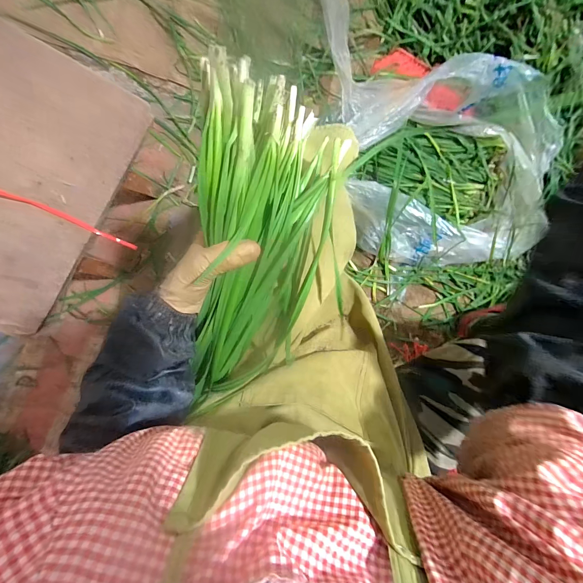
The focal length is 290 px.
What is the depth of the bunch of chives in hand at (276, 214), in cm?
29.9
